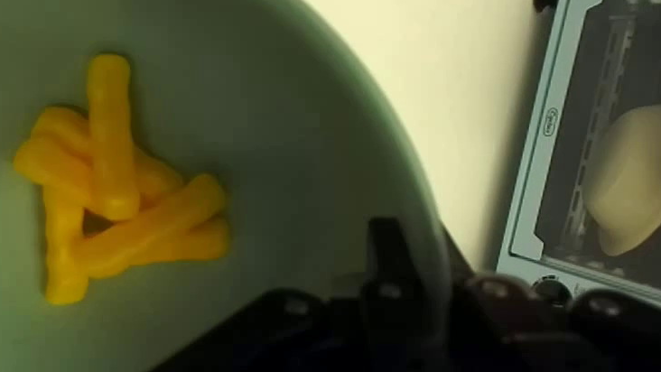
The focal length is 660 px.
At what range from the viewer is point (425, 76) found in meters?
0.56

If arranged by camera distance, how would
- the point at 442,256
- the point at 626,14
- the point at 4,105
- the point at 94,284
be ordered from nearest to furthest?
1. the point at 442,256
2. the point at 4,105
3. the point at 94,284
4. the point at 626,14

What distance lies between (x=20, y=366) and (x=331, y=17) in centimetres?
34.9

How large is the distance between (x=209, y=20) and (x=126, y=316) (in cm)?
10.7

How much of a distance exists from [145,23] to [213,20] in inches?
0.87

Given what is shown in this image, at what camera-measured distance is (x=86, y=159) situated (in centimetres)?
20.4

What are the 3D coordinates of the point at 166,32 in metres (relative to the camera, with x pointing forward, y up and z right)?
(0.177, 0.042, -0.045)

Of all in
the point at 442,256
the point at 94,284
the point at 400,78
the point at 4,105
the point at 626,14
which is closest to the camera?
the point at 442,256

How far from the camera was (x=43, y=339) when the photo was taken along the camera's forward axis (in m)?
0.21

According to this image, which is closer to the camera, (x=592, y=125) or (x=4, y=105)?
(x=4, y=105)

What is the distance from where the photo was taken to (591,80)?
2.140ft

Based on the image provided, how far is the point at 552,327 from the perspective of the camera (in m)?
0.12

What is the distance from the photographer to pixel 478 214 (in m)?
0.66

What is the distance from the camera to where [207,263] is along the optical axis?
0.22m

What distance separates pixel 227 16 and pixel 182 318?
106mm

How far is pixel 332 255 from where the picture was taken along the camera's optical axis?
0.19 metres

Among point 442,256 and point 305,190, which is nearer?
point 442,256

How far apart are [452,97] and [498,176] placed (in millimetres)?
116

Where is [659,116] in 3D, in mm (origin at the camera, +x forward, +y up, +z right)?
(615, 63, 291)

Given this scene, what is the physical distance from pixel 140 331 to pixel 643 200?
517 mm

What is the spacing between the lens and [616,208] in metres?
0.62

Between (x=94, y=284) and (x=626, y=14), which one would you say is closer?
(x=94, y=284)

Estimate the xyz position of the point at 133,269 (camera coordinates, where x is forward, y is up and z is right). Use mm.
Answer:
(222, -29, -68)
